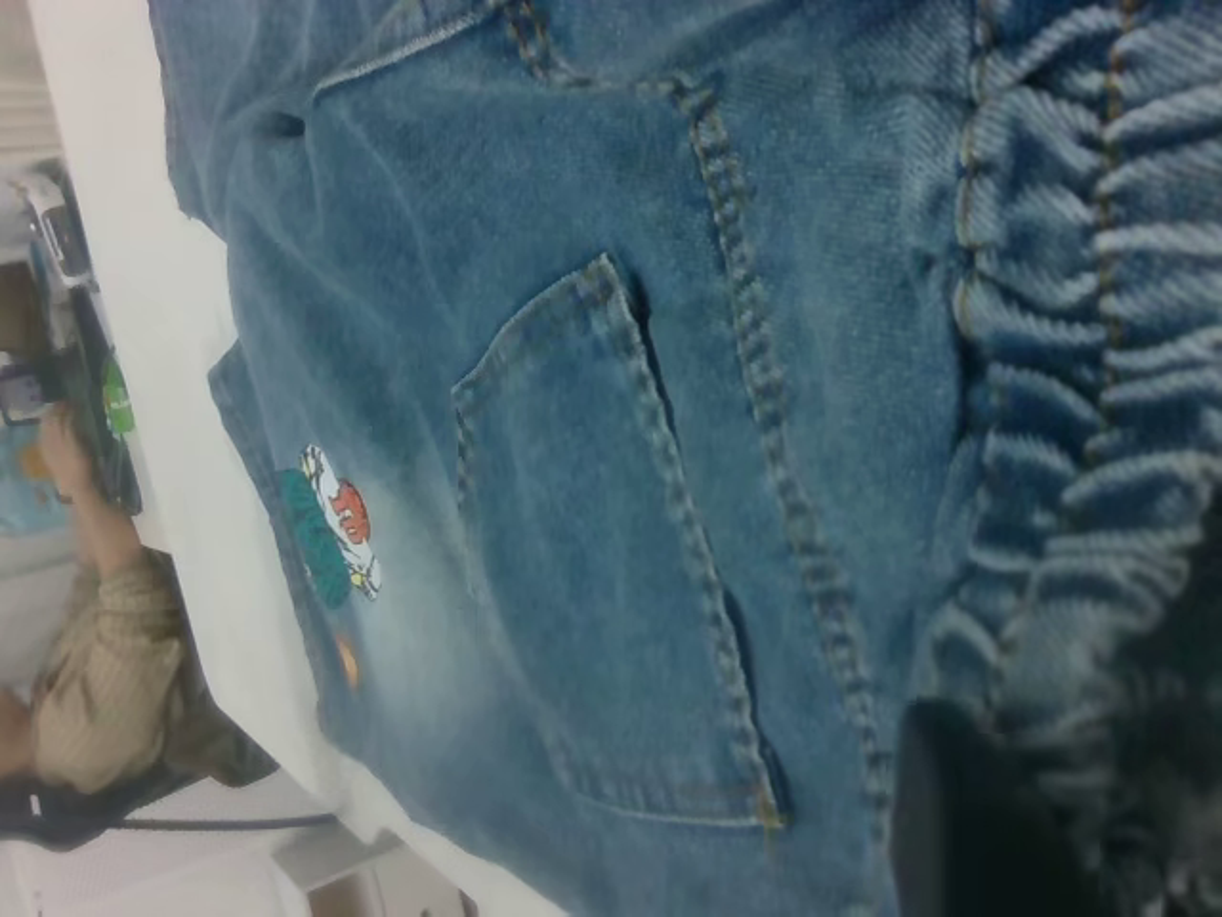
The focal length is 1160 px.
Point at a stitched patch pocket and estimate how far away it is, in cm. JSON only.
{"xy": [596, 583], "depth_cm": 26.7}
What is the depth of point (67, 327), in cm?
208.3
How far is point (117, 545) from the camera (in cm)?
201.0
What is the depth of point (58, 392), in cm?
227.8
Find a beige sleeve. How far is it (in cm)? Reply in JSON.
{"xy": [100, 711], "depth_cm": 196.8}
